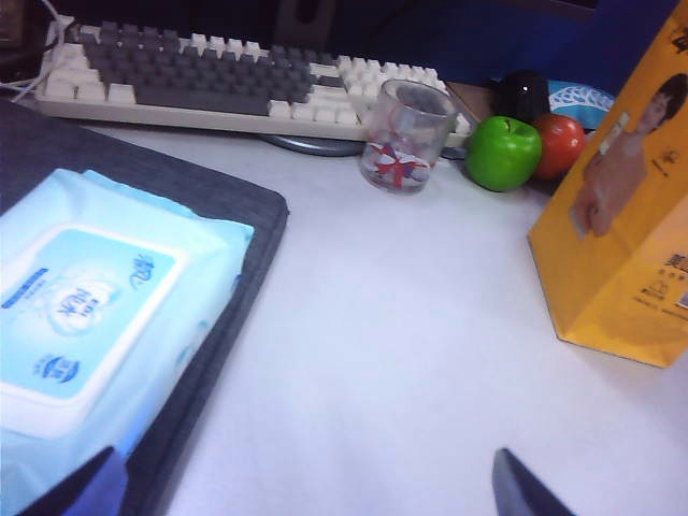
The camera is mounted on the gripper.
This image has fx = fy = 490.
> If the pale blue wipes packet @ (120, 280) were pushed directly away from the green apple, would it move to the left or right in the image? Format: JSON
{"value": "left"}
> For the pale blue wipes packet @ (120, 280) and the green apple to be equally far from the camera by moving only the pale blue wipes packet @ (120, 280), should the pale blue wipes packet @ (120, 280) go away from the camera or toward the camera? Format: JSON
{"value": "away from the camera"}
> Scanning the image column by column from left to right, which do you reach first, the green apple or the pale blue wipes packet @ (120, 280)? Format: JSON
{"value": "the pale blue wipes packet"}
